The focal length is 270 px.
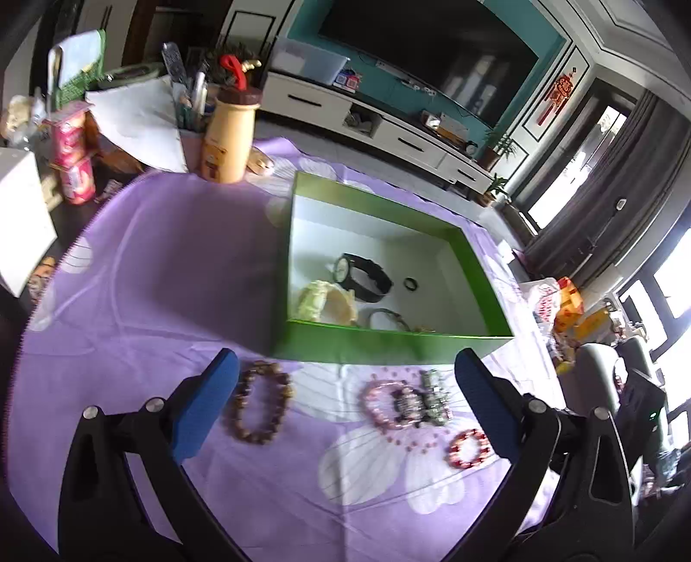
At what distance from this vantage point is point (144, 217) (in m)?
0.24

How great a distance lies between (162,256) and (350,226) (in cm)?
25.3

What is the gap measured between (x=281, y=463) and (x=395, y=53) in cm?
219.3

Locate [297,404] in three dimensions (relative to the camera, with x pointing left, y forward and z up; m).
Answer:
(0.041, 0.205, -0.111)

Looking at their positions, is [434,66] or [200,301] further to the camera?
[434,66]

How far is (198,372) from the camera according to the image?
184 millimetres

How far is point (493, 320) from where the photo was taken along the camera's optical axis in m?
0.31

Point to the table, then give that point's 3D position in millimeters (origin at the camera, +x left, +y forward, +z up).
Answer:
(143, 276), at (199, 206, -3)

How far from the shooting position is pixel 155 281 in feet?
0.69

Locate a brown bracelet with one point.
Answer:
[260,403]

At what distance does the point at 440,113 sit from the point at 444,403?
2284 mm

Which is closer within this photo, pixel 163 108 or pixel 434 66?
pixel 163 108

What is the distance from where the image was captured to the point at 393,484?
18.4 centimetres

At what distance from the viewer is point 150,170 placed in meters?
0.29

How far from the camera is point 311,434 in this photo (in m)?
0.19

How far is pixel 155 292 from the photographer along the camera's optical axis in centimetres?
20.5

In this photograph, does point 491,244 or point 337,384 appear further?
point 491,244

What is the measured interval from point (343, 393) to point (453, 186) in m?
2.34

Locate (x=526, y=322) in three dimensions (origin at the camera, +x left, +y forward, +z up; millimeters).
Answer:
(-389, 468, -104)
